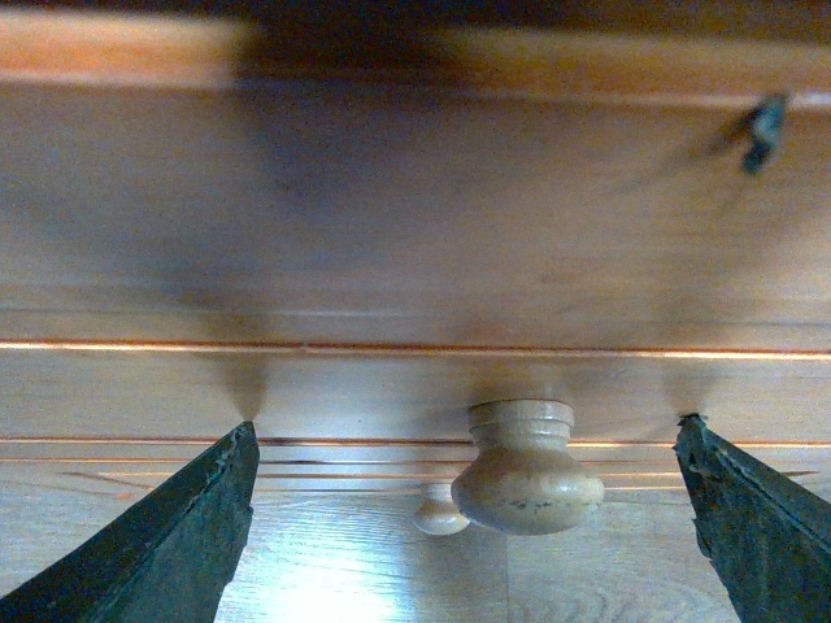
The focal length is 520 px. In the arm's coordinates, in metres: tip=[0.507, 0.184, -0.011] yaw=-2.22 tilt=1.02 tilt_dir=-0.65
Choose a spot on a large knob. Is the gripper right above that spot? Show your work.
Large knob: at (526, 469)
Going straight down, the gripper lands at: (456, 433)
Error right in the picture ~ 0.009 m
Error up in the picture ~ -0.011 m
Picture right, in the arm's axes = (cos(yaw), sin(yaw)) = (cos(-2.22), sin(-2.22)) = (-0.605, -0.797)
Picture up, in the arm's axes = (-sin(yaw), cos(yaw)) = (0.797, -0.605)
Move = error right * picture right + error up * picture up = 0.009 * (-0.605, -0.797) + (-0.011) * (0.797, -0.605) = (-0.014, -0.001) m
Target = tip + move = (0.507, 0.184) + (-0.014, -0.001) = (0.493, 0.183) m
Distance to move = sqrt((-0.014)**2 + (-0.001)**2) = 0.014 m
Lined up (within 0.02 m)? 0.014 < 0.02, so yes
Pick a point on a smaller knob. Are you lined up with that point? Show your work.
Smaller knob: at (440, 518)
Going straight down, the gripper lands at: (456, 433)
Error right in the picture ~ 0.005 m (as if seen from straight overhead; perspective puts the point's pixel left of the landing spot)
Error up in the picture ~ 0.001 m
Picture right, in the arm's axes = (cos(yaw), sin(yaw)) = (cos(-2.22), sin(-2.22)) = (-0.605, -0.797)
Picture up, in the arm's axes = (-sin(yaw), cos(yaw)) = (0.797, -0.605)
Move = error right * picture right + error up * picture up = 0.005 * (-0.605, -0.797) + 0.001 * (0.797, -0.605) = (-0.002, -0.005) m
Target = tip + move = (0.507, 0.184) + (-0.002, -0.005) = (0.505, 0.179) m
Distance to move = sqrt((-0.002)**2 + (-0.005)**2) = 0.005 m
Lined up (within 0.02 m)? 0.005 < 0.02, so yes
